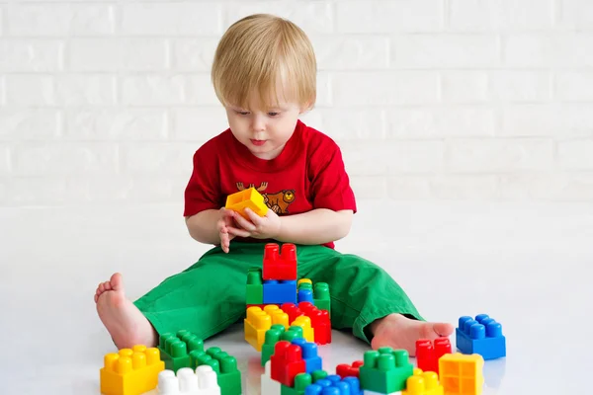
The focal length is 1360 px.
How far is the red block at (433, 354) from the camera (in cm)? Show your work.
Endpoints: (415, 352), (451, 352)
True size ≈ 4.4 cm
Apparent size = 451 - 415 = 36 px
Depth = focal length * true size / apparent size = 1360 * 4.4 / 36 = 166.2 cm
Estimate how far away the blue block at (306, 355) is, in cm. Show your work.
Endpoints: (299, 338), (315, 371)
True size ≈ 4.2 cm
Apparent size = sqrt((315 - 299)^2 + (371 - 338)^2) = 37 px
Depth = focal length * true size / apparent size = 1360 * 4.2 / 37 = 154.4 cm
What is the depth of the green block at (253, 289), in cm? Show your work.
Endpoints: (254, 268), (254, 305)
True size ≈ 4.8 cm
Apparent size = 305 - 268 = 37 px
Depth = focal length * true size / apparent size = 1360 * 4.8 / 37 = 176.4 cm
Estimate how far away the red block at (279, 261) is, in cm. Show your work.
Endpoints: (277, 244), (277, 280)
True size ≈ 4.9 cm
Apparent size = 280 - 244 = 36 px
Depth = focal length * true size / apparent size = 1360 * 4.9 / 36 = 185.1 cm
